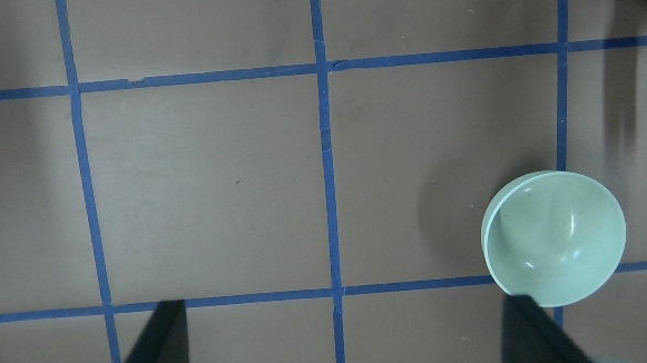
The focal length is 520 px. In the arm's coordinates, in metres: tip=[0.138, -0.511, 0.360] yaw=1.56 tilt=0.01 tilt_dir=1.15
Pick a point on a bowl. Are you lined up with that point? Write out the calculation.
Bowl: pixel (554, 223)
Where the gripper would land: (313, 138)
Gap right in the picture ≈ 0.245 m
Gap up in the picture ≈ -0.093 m
Picture right, in the arm's axes = (cos(yaw), sin(yaw)) = (cos(1.56), sin(1.56)) = (0.011, 1.000)
Picture up, in the arm's axes = (-sin(yaw), cos(yaw)) = (-1.000, 0.011)
Move = gap right · picture right + gap up · picture up = 0.245 · (0.011, 1.000) + (-0.093) · (-1.000, 0.011) = (0.096, 0.244) m
New position = tip + move = (0.138, -0.511) + (0.096, 0.244) = (0.234, -0.267) m
Distance to move = √(0.096² + 0.244²) = 0.262 m
Lined up (within 0.02 m)? 0.262 ≥ 0.02, so no
